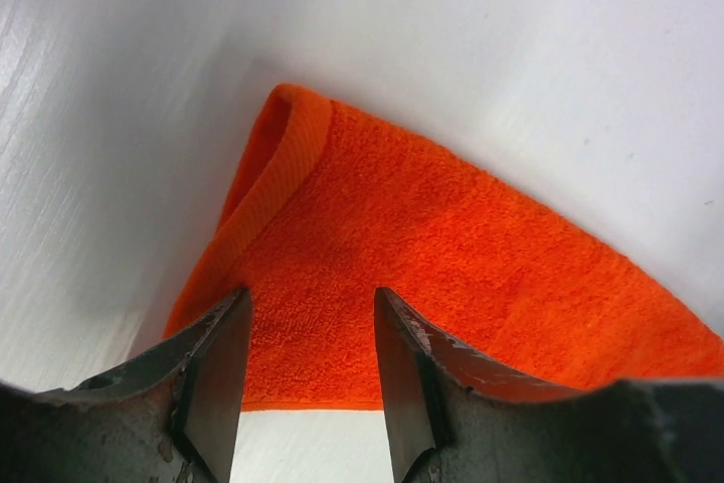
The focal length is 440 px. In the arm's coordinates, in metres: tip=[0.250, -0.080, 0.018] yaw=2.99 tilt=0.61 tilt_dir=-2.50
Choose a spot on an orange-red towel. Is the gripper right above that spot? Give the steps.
Orange-red towel: pixel (361, 211)
Where the gripper would land: (300, 285)
Gap right in the picture ≈ 0.024 m
Gap up in the picture ≈ 0.025 m
Picture right, in the arm's axes = (cos(yaw), sin(yaw)) = (cos(2.99), sin(2.99)) = (-0.989, 0.151)
Picture up, in the arm's axes = (-sin(yaw), cos(yaw)) = (-0.151, -0.989)
Move = gap right · picture right + gap up · picture up = 0.024 · (-0.989, 0.151) + 0.025 · (-0.151, -0.989) = (-0.028, -0.021) m
Target = tip + move = (0.250, -0.080) + (-0.028, -0.021) = (0.222, -0.101) m
Distance to move = √((-0.028)² + (-0.021)²) = 0.035 m
Lined up (within 0.02 m)? 0.035 ≥ 0.02, so no
